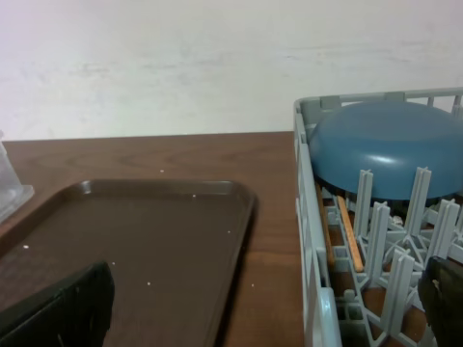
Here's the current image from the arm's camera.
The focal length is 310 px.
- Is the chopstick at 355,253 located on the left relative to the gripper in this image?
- no
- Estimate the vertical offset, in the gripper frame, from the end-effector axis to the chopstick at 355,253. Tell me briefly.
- It's 4.9 inches down in the gripper's frame.
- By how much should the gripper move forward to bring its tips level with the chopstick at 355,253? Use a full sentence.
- The along-axis distance from the fingertips to the chopstick at 355,253 works out to 6.6 inches.
